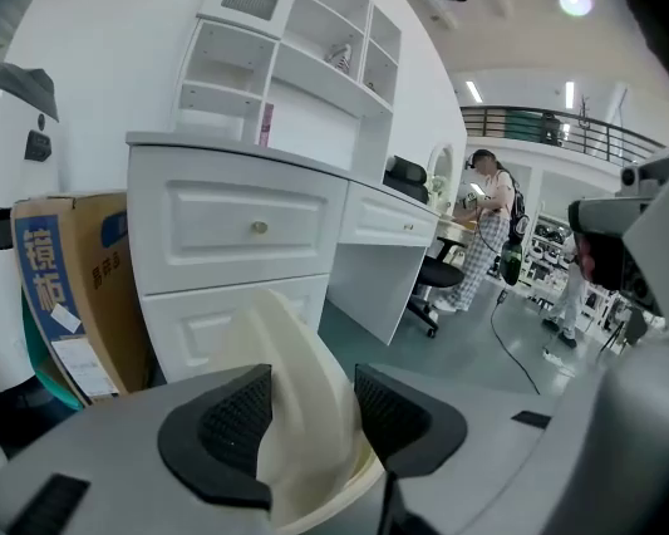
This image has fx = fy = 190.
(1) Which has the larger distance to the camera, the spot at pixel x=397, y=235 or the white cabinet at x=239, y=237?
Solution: The spot at pixel x=397, y=235 lies farther out.
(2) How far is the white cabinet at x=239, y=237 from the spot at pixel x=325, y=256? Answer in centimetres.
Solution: About 20.7 centimetres, straight-line.
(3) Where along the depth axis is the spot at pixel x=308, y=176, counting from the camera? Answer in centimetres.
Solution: I'd say 33.4 centimetres.
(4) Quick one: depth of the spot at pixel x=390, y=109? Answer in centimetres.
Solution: Maybe 88.7 centimetres.
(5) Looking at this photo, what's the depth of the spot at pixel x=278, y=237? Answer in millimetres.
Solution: Estimated at 342 millimetres.
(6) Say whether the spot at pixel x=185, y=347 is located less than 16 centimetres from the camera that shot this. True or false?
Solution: False
